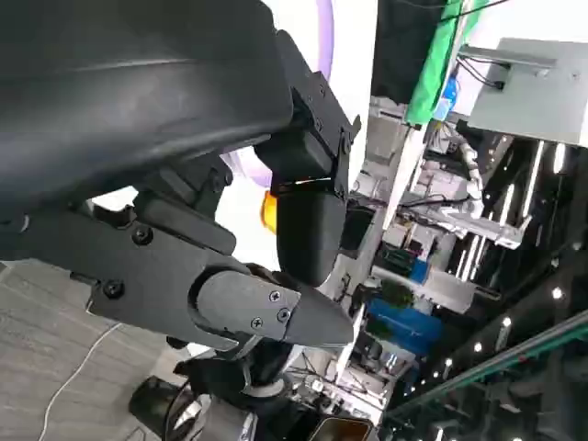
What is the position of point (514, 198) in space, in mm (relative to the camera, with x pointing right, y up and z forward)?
(3104, 332, 5185)

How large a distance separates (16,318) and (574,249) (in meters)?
4.410

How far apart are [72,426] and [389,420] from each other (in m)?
5.045

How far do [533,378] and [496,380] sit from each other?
700mm

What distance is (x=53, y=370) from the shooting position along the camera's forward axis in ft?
4.140

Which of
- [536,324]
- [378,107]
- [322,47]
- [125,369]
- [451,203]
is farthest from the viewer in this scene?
[536,324]

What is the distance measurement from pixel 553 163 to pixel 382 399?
410.5 centimetres

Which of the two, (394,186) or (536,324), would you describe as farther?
(536,324)

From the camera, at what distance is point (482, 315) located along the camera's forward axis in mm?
5242

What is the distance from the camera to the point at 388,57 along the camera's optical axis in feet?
3.053

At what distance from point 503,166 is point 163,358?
215.93 inches

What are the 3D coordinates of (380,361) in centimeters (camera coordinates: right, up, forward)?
(125.5, -215.5, 553.9)

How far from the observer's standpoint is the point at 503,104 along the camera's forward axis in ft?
4.411

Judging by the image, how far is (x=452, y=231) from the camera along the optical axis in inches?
98.74

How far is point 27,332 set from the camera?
1.116m

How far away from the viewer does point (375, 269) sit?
5.737 meters

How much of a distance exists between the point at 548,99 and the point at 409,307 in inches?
183.76

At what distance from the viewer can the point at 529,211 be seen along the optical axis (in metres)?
4.794

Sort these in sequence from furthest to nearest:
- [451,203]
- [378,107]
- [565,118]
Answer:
[451,203] → [565,118] → [378,107]

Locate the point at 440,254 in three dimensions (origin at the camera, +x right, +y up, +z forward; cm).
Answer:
(217.8, -51.3, 556.3)

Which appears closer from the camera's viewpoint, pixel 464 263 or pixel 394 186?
pixel 394 186

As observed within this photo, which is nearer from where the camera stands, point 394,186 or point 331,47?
point 331,47

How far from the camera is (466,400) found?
4.486 m
